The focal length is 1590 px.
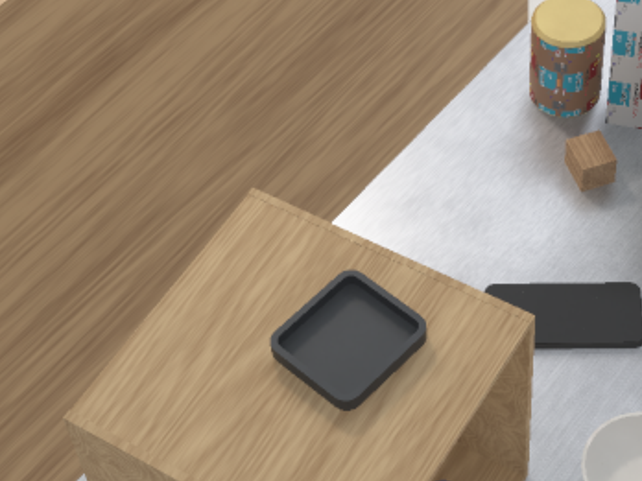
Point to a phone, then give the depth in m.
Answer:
[580, 312], 1.464 m

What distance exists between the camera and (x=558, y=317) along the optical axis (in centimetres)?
146.2

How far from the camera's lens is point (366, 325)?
1.190 meters

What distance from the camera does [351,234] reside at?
124.6 centimetres

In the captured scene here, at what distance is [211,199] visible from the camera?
1940 millimetres

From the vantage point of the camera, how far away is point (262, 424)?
1.149m

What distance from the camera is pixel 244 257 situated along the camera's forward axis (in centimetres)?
124.2

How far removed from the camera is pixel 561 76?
5.146 ft

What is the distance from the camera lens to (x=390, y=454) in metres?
1.126

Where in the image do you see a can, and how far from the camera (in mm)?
[567,56], 1544 mm

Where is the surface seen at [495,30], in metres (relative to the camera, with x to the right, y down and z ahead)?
(0.260, -0.313, 2.353)

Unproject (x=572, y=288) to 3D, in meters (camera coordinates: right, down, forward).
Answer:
(0.235, 0.045, 1.481)
